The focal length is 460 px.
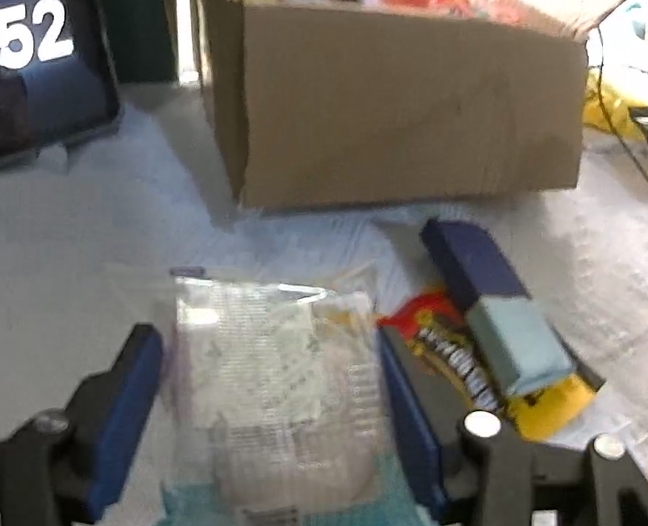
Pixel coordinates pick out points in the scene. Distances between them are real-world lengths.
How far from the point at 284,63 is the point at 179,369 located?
6.45 inches

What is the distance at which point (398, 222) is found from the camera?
0.296 metres

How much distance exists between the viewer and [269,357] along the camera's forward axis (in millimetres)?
100

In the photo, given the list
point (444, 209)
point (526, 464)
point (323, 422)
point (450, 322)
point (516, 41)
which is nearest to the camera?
point (526, 464)

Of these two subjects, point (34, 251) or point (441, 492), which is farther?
point (34, 251)

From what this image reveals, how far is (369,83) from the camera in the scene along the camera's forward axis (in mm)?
225

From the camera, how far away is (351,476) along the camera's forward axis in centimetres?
9.3

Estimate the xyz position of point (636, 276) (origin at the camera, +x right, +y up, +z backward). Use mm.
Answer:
(244, -16, -292)

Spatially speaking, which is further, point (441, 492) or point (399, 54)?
point (399, 54)

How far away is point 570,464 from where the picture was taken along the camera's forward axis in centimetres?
7.3

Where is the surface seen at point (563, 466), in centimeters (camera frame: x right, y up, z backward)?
(4.8, -4.0, -7.3)

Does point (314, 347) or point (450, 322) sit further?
point (450, 322)

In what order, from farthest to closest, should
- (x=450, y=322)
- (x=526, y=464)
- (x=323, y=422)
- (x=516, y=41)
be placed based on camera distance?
(x=516, y=41) > (x=450, y=322) > (x=323, y=422) > (x=526, y=464)

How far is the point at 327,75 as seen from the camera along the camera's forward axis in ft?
0.708

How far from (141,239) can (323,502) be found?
0.669 ft

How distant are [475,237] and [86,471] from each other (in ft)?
0.786

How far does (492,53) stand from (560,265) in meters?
0.150

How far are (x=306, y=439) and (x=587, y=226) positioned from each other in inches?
12.90

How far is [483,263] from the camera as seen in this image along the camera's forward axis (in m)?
0.241

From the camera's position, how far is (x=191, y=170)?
303 mm

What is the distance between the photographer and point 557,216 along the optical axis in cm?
33.0

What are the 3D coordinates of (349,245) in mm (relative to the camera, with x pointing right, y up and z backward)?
(16, 11, -274)

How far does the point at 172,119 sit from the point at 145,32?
0.090 meters
